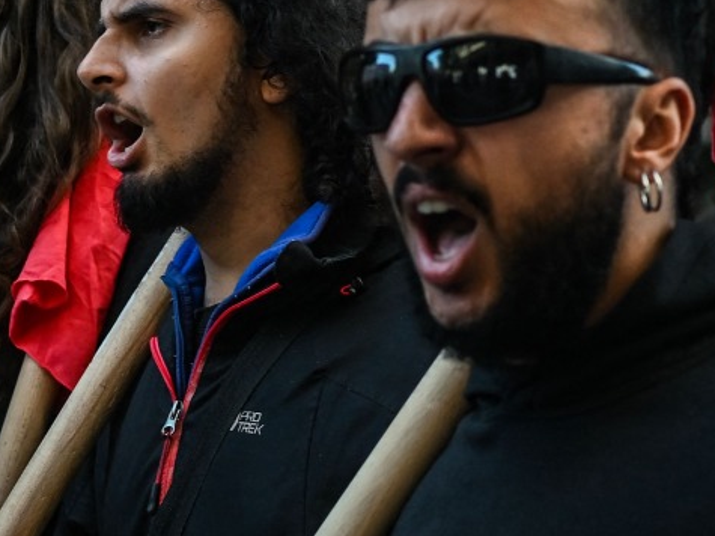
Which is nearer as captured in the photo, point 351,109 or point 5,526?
point 351,109

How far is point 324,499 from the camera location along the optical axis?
126 inches

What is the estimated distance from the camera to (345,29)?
145 inches

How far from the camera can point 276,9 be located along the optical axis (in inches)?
144

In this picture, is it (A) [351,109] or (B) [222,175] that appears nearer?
(A) [351,109]

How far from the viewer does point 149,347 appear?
146 inches

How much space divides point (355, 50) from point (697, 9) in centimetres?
35

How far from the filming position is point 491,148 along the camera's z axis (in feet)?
8.47

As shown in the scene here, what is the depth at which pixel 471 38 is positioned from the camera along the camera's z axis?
2568 mm

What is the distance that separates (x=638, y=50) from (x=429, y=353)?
0.73m

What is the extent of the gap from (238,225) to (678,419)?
1.23m

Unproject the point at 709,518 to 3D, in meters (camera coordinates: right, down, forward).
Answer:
(0.31, 0.22, 2.38)

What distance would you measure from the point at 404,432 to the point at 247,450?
37 centimetres

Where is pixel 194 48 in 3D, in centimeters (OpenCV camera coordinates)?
(-22, -30, 363)

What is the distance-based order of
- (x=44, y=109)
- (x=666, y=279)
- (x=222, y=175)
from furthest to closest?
(x=44, y=109), (x=222, y=175), (x=666, y=279)

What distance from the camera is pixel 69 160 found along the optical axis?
4.19 meters

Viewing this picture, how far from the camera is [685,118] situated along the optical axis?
2.67 meters

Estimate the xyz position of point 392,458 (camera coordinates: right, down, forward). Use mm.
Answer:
(39, 214, 2972)

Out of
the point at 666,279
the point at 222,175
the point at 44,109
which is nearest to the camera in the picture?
the point at 666,279

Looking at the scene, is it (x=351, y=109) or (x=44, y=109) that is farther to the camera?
(x=44, y=109)

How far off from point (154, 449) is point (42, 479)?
10.9 inches

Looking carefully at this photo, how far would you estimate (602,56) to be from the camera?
2590mm

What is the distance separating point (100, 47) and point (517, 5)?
1178 millimetres
